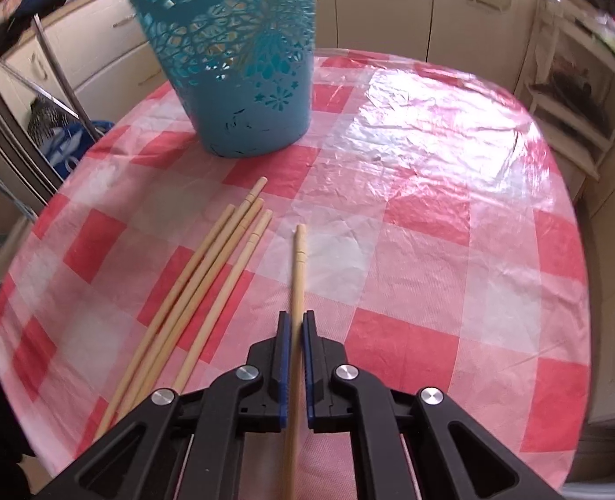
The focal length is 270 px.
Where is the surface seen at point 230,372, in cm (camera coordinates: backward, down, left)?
(-7.7, 3.9, 2.4)

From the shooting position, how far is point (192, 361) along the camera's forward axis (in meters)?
0.12

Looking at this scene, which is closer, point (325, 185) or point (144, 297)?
point (144, 297)

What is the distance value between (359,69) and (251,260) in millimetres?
269

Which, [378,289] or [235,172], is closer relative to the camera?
[378,289]

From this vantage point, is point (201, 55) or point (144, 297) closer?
point (201, 55)

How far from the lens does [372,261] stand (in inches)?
5.67

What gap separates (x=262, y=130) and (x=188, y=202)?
0.07 metres

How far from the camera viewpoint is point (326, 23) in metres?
0.82

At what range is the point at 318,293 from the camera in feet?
0.45

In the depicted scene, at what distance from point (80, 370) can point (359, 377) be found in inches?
6.61

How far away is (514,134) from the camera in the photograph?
0.636 ft

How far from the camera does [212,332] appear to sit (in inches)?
5.06

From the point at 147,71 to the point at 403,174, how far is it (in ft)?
4.28

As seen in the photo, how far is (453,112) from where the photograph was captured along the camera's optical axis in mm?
214

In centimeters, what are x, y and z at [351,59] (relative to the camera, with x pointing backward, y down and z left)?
(-28.6, -24.7, -6.0)

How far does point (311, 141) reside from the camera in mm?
202
